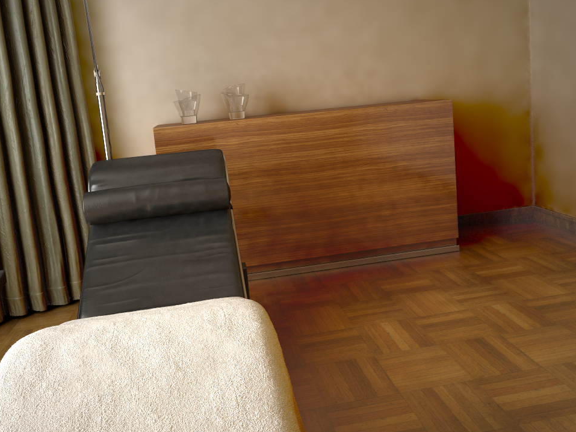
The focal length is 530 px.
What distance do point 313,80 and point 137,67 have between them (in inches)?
42.2

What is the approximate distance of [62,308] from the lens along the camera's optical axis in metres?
2.85

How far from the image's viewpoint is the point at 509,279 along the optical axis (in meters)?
2.71

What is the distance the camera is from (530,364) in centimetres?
194

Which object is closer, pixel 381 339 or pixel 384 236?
pixel 381 339

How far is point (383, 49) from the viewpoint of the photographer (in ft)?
10.8

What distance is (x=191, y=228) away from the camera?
6.96 ft

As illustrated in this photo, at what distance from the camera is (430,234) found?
3.14 m

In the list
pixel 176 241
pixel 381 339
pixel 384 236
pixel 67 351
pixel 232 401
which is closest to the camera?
pixel 232 401

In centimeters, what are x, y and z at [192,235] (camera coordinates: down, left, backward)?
(8, 37, -209)

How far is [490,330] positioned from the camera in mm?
2208

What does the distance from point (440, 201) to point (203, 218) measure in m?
1.55

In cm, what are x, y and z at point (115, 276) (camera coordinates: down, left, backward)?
(22, 62, -194)

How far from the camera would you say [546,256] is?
9.78 ft

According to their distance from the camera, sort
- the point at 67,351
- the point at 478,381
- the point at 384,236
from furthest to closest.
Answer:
the point at 384,236, the point at 478,381, the point at 67,351

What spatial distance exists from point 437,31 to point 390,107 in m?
0.81

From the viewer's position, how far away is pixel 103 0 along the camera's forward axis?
2.96 m

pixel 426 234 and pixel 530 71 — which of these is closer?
pixel 426 234

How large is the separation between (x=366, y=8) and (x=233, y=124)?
1202mm

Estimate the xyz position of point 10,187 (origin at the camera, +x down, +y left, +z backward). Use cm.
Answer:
(-14, 140, -267)

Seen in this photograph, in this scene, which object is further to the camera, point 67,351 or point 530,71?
point 530,71

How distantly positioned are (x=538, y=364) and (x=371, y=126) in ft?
4.89

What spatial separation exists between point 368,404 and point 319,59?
84.7 inches
